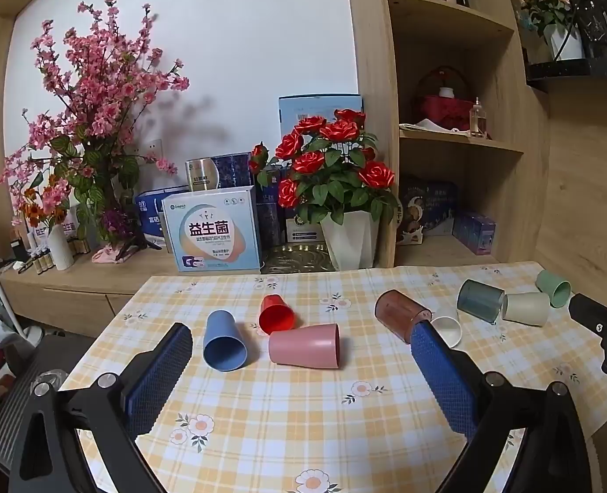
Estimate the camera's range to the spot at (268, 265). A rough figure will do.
80 cm

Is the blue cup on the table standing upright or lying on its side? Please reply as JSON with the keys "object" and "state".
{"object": "blue cup", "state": "lying on its side"}

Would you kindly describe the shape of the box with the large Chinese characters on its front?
It is a rectangular box.

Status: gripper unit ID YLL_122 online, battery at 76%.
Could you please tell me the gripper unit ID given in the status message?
The gripper unit ID is YLL_122.

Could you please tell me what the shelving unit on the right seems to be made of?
The shelving unit seems to be made of wood or a wood-look board.

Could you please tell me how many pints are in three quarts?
There are six pints in three quarts.

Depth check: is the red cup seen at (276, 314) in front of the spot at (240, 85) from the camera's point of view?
yes

